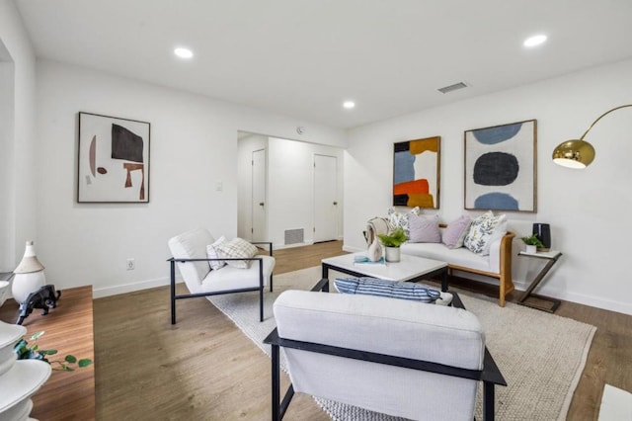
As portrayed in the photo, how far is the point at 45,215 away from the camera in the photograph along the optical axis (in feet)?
9.17

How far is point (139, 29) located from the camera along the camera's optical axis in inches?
89.4

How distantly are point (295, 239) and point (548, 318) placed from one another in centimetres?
461

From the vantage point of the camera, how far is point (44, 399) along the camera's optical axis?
1132mm

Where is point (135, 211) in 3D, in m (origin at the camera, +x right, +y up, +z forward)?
(-2.11, -0.02, 3.29)

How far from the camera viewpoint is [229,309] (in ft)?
9.08

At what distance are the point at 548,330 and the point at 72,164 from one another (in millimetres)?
4771

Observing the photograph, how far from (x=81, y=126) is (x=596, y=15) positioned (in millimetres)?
4613

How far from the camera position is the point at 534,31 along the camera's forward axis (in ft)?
7.43

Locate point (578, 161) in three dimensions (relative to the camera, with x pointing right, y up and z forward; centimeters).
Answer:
(233, 43, 250)

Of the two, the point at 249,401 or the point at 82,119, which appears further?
the point at 82,119

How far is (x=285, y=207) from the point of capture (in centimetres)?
624

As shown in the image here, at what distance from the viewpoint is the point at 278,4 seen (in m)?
1.98

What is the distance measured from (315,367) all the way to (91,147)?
326 cm

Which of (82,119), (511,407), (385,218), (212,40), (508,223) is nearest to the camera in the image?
(511,407)

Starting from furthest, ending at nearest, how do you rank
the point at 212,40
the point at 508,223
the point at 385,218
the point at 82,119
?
the point at 385,218 → the point at 508,223 → the point at 82,119 → the point at 212,40

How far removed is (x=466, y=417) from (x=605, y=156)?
328 cm

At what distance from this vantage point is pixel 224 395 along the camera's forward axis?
1.63m

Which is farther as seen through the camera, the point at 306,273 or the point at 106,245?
the point at 306,273

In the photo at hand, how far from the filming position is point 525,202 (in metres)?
3.34

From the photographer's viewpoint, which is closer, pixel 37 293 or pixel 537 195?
pixel 37 293

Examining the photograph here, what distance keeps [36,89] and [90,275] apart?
1.91 meters

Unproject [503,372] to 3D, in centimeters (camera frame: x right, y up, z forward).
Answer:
(123, -106, 185)
